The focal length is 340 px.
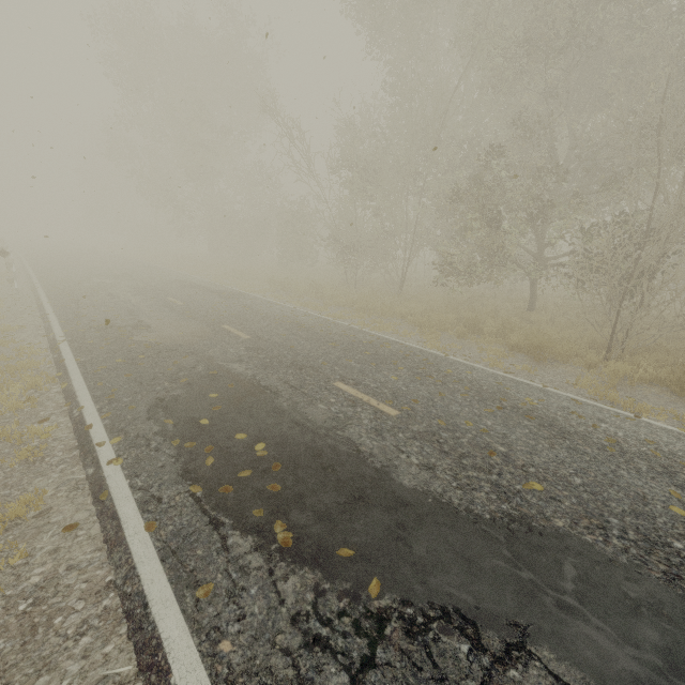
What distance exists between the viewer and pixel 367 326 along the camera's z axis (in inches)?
453

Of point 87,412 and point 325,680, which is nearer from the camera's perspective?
point 325,680

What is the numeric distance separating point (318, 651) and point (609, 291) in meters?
11.4

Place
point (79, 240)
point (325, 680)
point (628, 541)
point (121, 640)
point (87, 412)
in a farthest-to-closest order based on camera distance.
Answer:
point (79, 240) → point (87, 412) → point (628, 541) → point (121, 640) → point (325, 680)

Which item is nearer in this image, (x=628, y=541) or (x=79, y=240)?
(x=628, y=541)

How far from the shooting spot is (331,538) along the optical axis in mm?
3225

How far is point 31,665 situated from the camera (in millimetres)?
2379

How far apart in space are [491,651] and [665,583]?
177 centimetres

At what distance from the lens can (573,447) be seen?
4824mm

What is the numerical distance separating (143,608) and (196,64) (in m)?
33.5

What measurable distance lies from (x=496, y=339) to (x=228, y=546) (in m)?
9.73

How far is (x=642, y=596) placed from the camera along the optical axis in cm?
279

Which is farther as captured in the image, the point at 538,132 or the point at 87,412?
the point at 538,132

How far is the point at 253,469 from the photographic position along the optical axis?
162 inches

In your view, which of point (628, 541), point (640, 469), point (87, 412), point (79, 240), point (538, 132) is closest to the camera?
point (628, 541)

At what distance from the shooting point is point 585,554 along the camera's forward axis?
3.14 metres

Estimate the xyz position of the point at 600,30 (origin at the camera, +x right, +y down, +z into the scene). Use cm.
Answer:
(802, -969, 1063)

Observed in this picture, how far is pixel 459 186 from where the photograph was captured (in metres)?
13.0

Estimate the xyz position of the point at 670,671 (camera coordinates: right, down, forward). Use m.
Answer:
(2.21, 2.21, 2.30)

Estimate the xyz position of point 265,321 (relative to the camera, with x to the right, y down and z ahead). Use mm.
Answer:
(-2395, -653, 10719)

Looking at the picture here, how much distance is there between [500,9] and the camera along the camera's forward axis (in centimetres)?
1198

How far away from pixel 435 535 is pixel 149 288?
15813 millimetres
